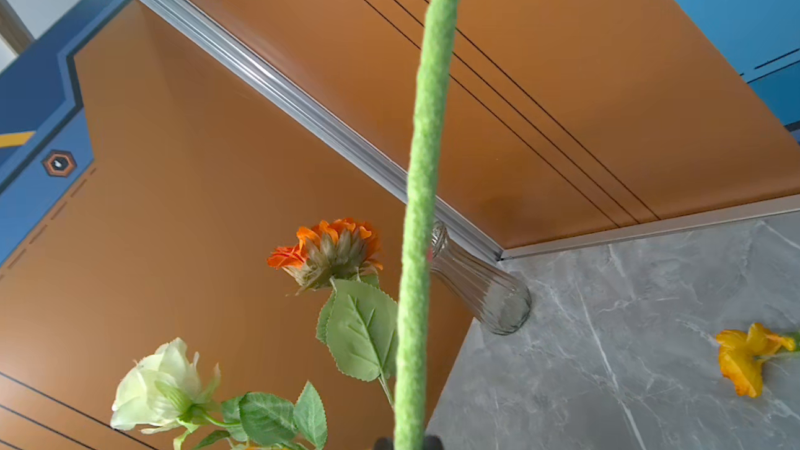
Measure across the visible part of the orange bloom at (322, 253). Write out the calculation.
Real size ≈ 9.2 cm
Edges: (276, 267), (378, 238)
Size in pixels = sqrt((378 - 276)^2 + (267 - 238)^2) = 106 px
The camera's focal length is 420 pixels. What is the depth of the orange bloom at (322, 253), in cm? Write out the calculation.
Depth = focal length * real size / size in pixels = 420 * 9.2 / 106 = 36.5 cm
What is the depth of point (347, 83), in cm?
76.1
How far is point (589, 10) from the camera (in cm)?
43.4
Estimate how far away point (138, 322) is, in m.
0.719
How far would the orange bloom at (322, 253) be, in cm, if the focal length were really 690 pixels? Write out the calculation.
Depth = focal length * real size / size in pixels = 690 * 9.2 / 106 = 59.9 cm
